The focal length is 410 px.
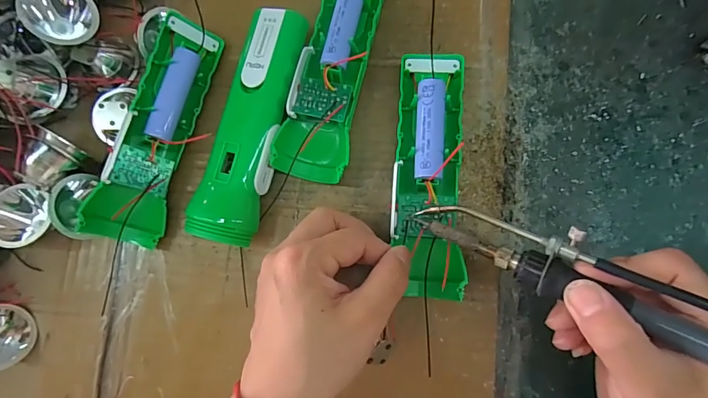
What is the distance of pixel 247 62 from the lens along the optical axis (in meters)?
0.273

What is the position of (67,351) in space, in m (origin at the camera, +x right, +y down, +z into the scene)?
(-0.196, 0.105, 0.282)

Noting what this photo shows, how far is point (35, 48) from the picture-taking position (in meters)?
0.298

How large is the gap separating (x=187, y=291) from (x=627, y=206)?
0.307m

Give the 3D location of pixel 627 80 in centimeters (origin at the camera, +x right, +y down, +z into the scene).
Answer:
(18.4, -8.0, 27.7)

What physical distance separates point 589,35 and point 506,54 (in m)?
0.058

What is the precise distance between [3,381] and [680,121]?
48.9cm

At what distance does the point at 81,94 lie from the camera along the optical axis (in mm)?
308

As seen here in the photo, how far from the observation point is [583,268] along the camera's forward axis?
0.206 metres

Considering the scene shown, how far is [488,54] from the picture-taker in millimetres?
284

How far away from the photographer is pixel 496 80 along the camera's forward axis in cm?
28.3

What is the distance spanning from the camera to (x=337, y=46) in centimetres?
26.5

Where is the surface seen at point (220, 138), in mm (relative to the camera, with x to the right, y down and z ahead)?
(-89, -40, 275)

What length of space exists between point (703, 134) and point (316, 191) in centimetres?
25.8

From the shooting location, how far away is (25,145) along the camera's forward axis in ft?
0.874

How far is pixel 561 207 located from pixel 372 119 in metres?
0.142

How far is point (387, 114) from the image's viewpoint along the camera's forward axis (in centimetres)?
29.2

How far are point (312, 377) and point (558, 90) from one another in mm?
243
